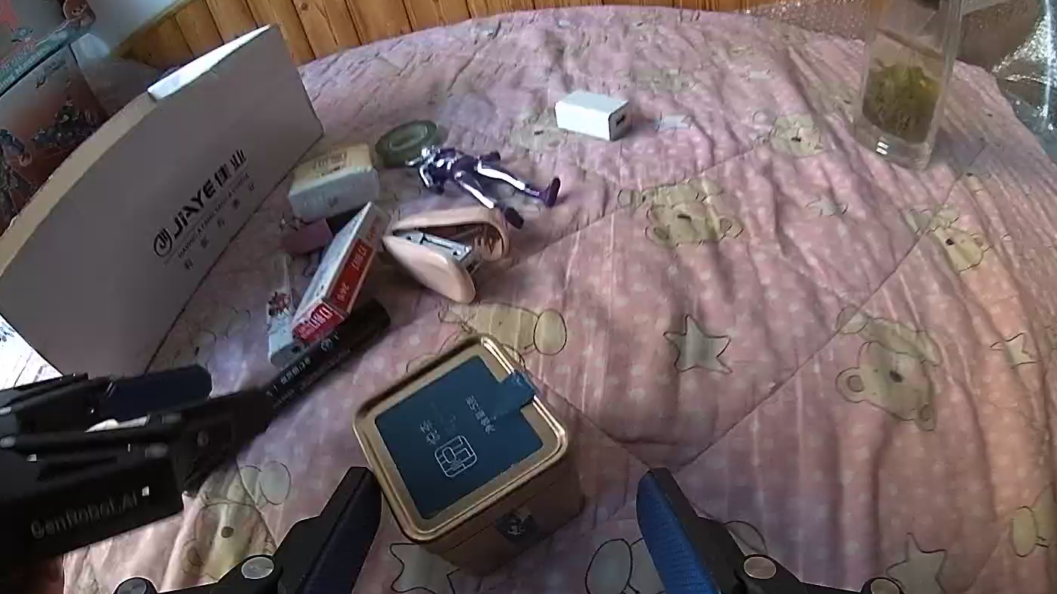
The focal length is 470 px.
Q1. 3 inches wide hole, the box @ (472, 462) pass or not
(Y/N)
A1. Y

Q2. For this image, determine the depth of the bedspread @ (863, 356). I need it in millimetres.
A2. 150 millimetres

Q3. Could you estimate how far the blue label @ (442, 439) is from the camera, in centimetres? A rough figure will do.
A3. 12 centimetres

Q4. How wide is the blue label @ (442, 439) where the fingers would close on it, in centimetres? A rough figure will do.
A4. 3 centimetres

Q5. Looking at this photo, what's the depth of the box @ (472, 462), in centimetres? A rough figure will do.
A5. 11 centimetres

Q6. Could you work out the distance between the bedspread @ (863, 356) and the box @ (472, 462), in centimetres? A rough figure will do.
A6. 16 centimetres

